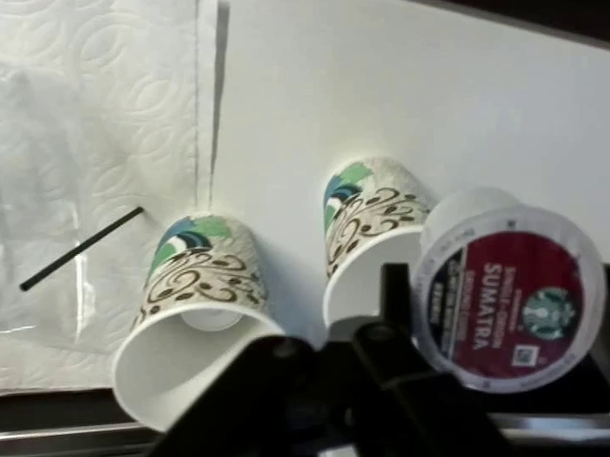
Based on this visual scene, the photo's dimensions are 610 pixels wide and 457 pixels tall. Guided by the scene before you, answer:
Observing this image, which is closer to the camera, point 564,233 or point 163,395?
point 564,233

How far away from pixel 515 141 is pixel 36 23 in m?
0.283

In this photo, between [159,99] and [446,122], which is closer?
[159,99]

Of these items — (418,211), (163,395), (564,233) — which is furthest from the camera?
(163,395)

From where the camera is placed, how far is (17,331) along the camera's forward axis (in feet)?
1.391

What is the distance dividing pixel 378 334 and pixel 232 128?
0.266 meters

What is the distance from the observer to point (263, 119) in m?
0.370

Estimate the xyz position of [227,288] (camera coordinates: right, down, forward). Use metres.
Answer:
(-0.038, 0.030, 0.315)

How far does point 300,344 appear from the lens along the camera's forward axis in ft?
0.395

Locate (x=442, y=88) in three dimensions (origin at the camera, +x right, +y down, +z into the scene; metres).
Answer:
(0.084, -0.086, 0.371)

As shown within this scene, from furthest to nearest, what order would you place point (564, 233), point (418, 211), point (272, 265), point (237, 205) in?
point (272, 265) > point (237, 205) > point (418, 211) > point (564, 233)

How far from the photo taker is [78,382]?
0.451 m

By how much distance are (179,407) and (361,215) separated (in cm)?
14.4

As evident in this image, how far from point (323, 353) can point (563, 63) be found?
0.320 meters

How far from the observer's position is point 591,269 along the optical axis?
0.464 feet

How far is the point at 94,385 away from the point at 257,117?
229 millimetres

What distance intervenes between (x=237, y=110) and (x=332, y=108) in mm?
55

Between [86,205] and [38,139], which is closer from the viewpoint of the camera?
[38,139]

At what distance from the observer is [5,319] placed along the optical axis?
0.418 meters

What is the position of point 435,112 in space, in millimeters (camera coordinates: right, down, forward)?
(82, -73, 379)

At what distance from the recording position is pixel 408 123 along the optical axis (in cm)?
38.0

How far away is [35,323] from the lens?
1.383 feet

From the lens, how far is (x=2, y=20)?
326mm
